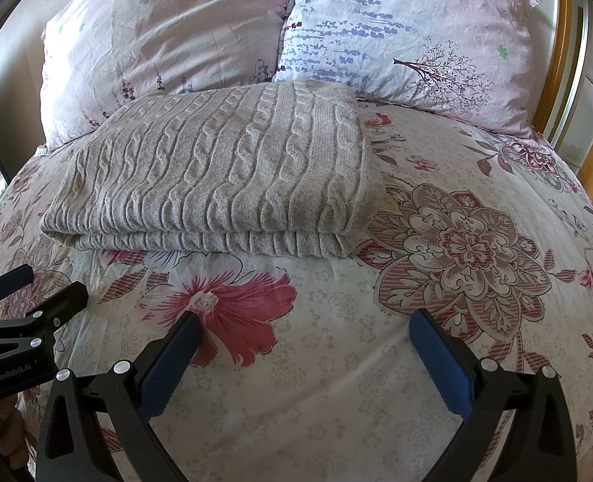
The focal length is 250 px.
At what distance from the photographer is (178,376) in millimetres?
79

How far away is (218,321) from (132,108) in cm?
21.3

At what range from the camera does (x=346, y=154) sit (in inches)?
4.53

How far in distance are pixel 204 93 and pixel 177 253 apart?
148mm

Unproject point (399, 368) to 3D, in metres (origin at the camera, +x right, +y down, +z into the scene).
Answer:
(0.044, 0.055, 0.091)

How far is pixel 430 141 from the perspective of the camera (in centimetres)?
22.2

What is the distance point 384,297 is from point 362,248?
0.105ft

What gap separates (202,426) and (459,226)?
189 mm

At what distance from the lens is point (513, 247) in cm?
13.0

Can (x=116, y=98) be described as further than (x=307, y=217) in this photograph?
Yes

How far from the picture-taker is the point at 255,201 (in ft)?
0.35

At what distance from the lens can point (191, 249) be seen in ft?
0.44

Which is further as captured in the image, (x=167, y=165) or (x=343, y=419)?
(x=167, y=165)

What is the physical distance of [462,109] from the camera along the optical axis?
24.0 centimetres

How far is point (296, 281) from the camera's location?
124 mm

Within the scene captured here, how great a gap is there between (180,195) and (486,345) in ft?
0.57

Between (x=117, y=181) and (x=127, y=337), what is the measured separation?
9.9 cm

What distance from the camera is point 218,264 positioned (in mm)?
133

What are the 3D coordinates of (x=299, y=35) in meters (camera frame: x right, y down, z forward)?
(0.001, -0.260, 0.236)

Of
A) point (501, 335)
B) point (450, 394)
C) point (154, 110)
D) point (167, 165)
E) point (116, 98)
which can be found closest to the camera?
point (450, 394)

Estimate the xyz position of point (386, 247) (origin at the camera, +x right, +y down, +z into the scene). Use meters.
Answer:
(0.051, 0.004, 0.136)

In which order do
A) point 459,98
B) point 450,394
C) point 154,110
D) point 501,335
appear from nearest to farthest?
point 450,394 → point 501,335 → point 154,110 → point 459,98

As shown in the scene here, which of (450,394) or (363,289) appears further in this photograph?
(363,289)
